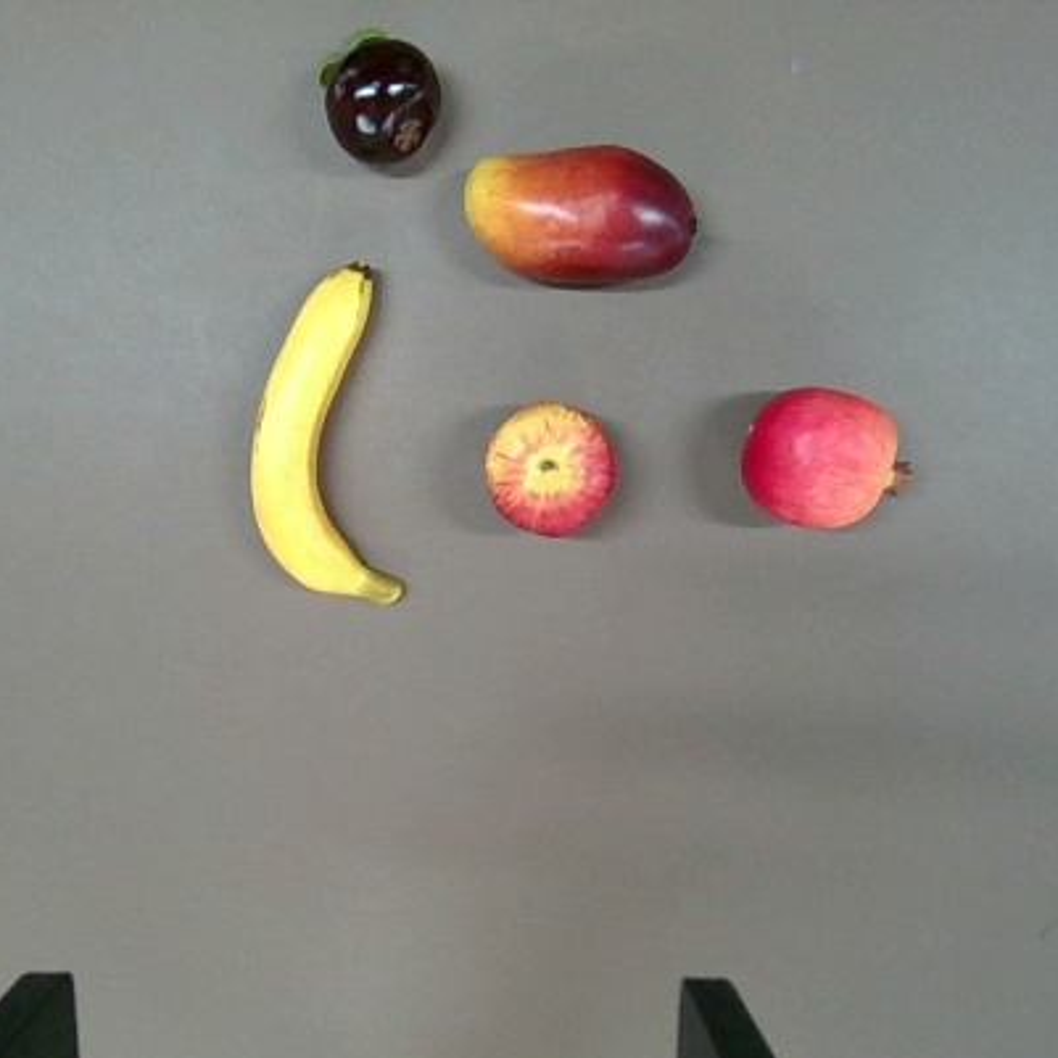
[request] What's the straight distance from the mango at (587,212) over to the pinkish-red fruit at (821,463)? (Unit: meters) No need to be exact. Reply in plain English.
[reply] From the mango at (587,212) to the pinkish-red fruit at (821,463) it is 0.17 metres.
[request] What's the straight distance from the apple at (552,468) over to the banana at (307,375)? (Unit: meters) No need to be exact. Reply in plain English.
[reply] From the apple at (552,468) to the banana at (307,375) it is 0.15 metres.
[request] how long is the mango at (587,212)
(Unit: meters) No need to be exact. Reply in plain English.
[reply] The actual length of the mango at (587,212) is close to 0.12 metres.
[request] What width must the gripper clear to close on the apple at (552,468)? (Unit: meters) No need to be exact. Reply in plain English.
[reply] Width-wise, the apple at (552,468) comes in at 0.07 metres.
[request] For this image, determine the depth of the dark fruit at (383,80). (Unit: meters) No need to be exact. Reply in plain English.
[reply] Looking through the camera, the dark fruit at (383,80) is about 0.52 metres away.
